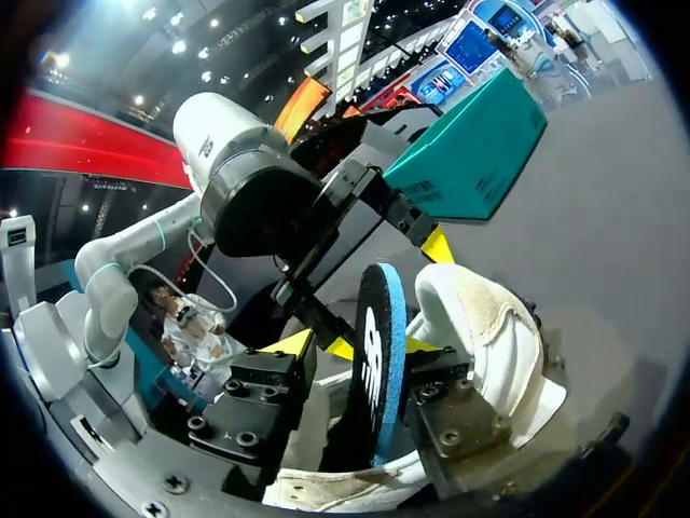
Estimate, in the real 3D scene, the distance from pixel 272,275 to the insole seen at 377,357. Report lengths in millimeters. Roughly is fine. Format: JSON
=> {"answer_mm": 2674}
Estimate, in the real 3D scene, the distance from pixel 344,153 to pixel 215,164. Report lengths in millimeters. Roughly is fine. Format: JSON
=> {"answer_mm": 2654}
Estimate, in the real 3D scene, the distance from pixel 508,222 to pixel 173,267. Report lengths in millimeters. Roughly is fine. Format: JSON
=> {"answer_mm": 6687}
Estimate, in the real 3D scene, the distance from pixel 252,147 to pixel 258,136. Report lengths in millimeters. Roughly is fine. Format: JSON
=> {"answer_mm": 11}
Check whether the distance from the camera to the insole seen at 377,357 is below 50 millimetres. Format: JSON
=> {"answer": false}
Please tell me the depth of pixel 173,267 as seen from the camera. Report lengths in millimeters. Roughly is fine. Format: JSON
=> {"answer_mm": 4745}
